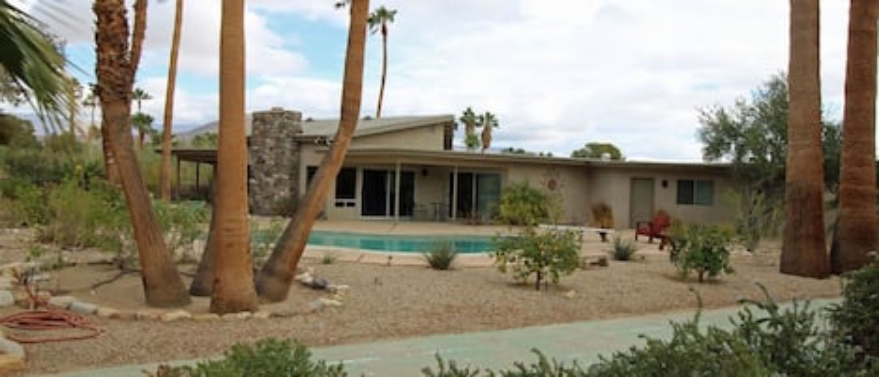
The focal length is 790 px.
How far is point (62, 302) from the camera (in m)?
9.266
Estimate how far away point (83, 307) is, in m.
8.953
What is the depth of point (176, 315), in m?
8.633
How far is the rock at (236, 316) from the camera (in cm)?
873.0
